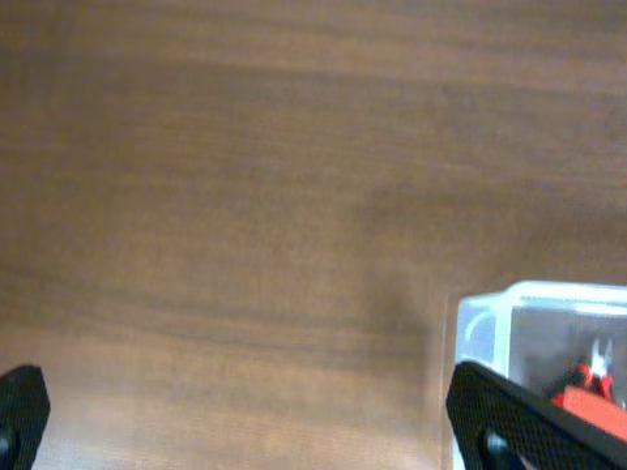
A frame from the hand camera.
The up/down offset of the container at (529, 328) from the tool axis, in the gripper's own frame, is 161 millimetres down.
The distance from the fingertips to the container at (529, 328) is 367 millimetres.
